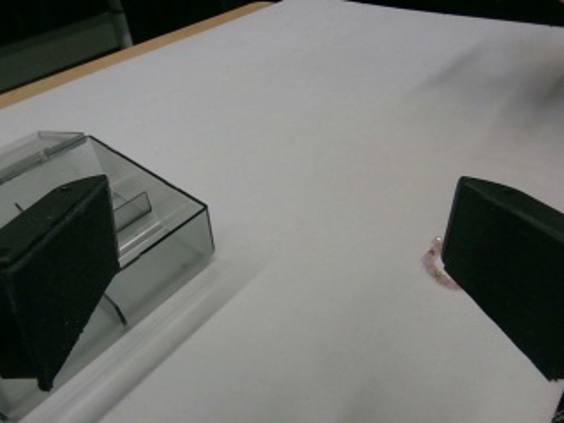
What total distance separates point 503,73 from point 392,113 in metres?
0.151

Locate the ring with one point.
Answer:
(432, 263)

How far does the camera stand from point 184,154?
0.318 meters

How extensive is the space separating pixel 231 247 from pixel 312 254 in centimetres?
5.0

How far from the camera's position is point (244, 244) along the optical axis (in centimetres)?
23.9

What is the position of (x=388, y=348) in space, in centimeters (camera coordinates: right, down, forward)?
(5.0, 6.5, 18.4)

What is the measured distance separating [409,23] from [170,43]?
13.85 inches

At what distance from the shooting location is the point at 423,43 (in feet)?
1.622

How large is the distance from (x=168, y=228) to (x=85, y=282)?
164 millimetres

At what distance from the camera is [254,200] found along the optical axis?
270 mm

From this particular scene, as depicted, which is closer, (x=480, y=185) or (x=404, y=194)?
(x=480, y=185)

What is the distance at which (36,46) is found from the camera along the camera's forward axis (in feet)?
5.163

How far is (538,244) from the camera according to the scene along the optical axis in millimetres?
74

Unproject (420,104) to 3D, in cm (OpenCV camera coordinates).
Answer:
(12.9, -10.0, 37.0)

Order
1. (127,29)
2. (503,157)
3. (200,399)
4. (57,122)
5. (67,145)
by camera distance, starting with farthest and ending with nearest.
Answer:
(127,29), (57,122), (503,157), (67,145), (200,399)

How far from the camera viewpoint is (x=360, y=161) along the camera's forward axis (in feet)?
0.991

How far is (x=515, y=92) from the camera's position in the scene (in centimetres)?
37.9

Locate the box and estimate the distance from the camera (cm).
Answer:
(168, 251), 18.3 cm

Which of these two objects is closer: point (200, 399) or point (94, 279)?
point (94, 279)
